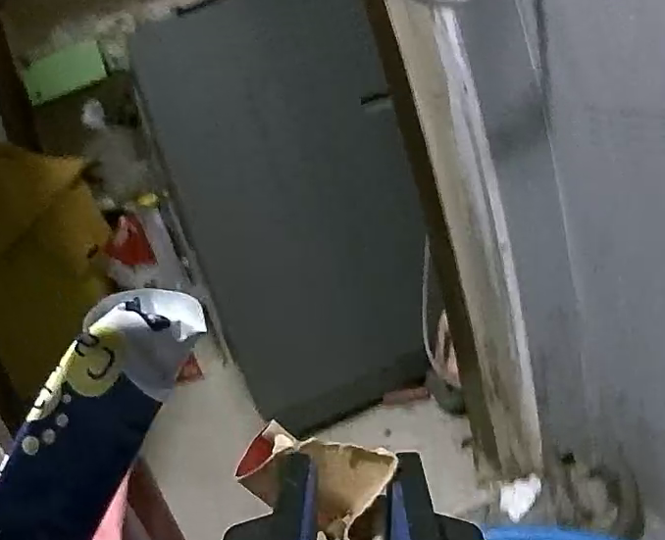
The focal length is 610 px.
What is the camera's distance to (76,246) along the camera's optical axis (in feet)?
4.97

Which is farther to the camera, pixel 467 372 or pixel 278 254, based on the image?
pixel 278 254

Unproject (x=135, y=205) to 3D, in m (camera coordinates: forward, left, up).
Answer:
(1.625, 0.549, 0.186)

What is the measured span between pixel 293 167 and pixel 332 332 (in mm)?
322

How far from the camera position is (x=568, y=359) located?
828mm

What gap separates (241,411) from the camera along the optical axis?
4.558ft

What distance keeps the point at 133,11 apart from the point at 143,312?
6.117 feet

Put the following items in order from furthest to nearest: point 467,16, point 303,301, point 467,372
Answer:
point 303,301
point 467,372
point 467,16

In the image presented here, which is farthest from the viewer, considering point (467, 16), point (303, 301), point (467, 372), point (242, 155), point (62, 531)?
point (303, 301)

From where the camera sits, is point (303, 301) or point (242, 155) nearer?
point (242, 155)

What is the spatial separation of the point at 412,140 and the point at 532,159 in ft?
0.55

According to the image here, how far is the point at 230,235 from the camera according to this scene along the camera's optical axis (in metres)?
1.04

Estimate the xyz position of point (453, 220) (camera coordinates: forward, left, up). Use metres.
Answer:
(0.782, -0.159, 0.065)

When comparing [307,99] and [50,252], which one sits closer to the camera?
[307,99]

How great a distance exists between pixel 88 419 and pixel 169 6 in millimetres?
1883

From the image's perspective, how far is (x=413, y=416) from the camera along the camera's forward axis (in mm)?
1164

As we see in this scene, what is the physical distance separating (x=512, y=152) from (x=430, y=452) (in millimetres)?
575

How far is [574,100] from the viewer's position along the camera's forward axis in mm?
644

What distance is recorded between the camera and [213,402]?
4.811 feet

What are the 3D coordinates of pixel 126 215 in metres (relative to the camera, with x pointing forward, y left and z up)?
(1.575, 0.561, 0.155)

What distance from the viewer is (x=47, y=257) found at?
1498 millimetres

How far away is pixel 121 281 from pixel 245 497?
74.2 centimetres

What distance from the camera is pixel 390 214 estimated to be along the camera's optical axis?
3.672 ft
